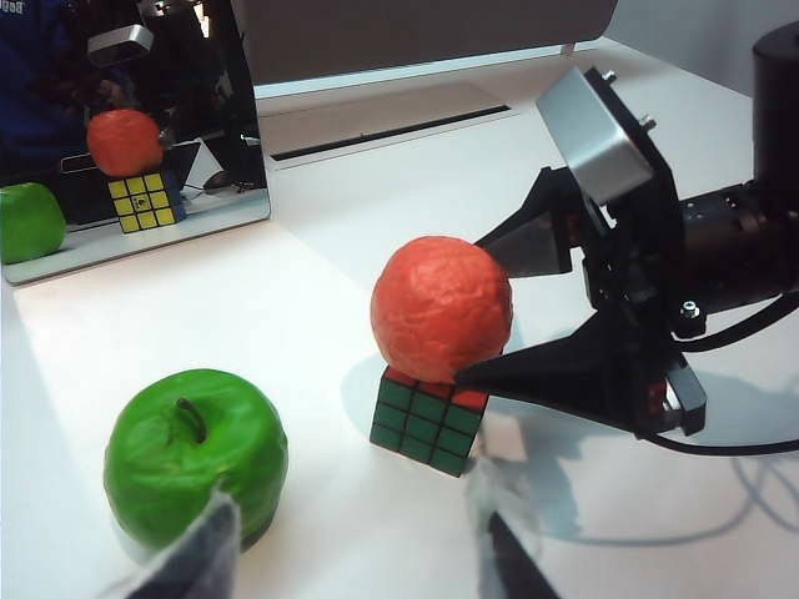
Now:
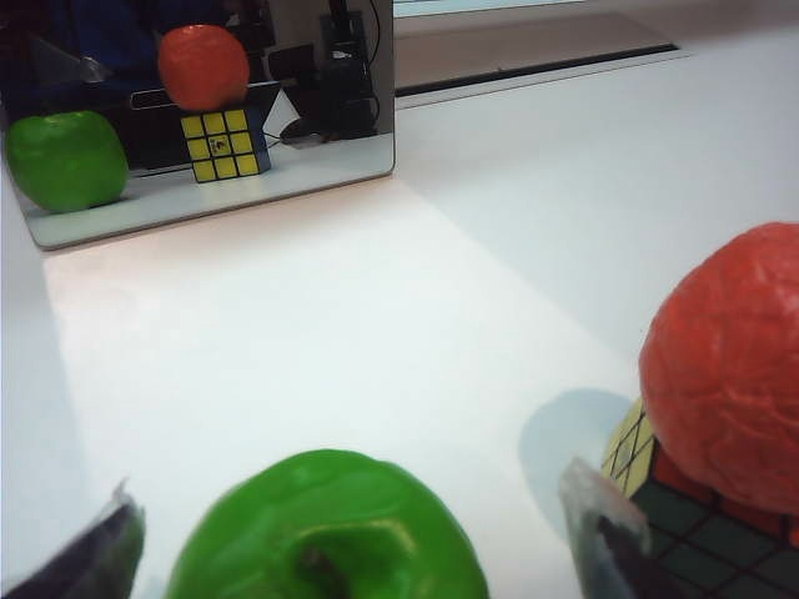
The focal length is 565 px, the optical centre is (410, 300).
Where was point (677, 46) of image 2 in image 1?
[508, 107]
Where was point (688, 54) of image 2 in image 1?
[515, 113]
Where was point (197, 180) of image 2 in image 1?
[124, 231]
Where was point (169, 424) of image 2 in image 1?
[108, 386]
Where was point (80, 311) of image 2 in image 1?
[43, 323]
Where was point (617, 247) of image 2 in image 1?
hidden
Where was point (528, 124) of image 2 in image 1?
[380, 175]
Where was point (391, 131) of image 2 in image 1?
[266, 188]
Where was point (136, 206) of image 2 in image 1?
[76, 253]
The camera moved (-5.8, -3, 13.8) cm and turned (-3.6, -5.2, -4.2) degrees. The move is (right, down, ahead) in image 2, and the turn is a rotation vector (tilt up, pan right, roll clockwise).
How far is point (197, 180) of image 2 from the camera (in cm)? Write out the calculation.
Same point in image 1: (124, 231)
Lens distortion: small
With the camera's turn undone = (124, 231) rotated by (3.6, 5.2, 4.2) degrees = (190, 180)
Parallax in x = 190 − 197 = -7 px, too small to triangulate
Estimated depth ≈ 28.9 cm
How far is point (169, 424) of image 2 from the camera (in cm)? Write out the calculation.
Same point in image 1: (108, 386)
Lens distortion: small
With the camera's turn undone = (108, 386) rotated by (3.6, 5.2, 4.2) degrees = (169, 328)
Parallax in y = 328 − 424 = -96 px
Pixels from centre = 328 − 300 = 28 px
Depth = (focal length × move down − pixels from centre × move ahead) / parallax = (565 × (-3) − 28 × 13.8) / (-96) = (-1695 − 386.4) / (-96) = -2081.4 / (-96) = 21.7 cm
